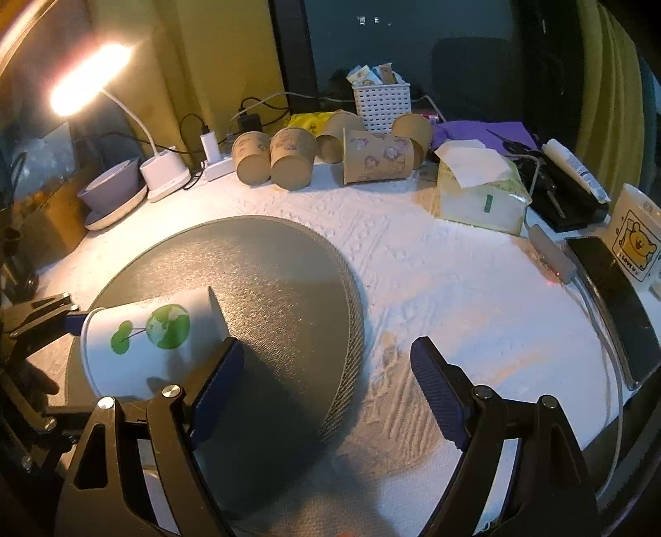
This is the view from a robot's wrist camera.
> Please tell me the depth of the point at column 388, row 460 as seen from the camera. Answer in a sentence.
The depth is 100 millimetres.
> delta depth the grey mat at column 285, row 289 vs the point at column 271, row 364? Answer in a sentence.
The grey mat at column 285, row 289 sits 44 millimetres further back.
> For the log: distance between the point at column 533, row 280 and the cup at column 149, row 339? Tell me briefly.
Around 262 millimetres, point to point.
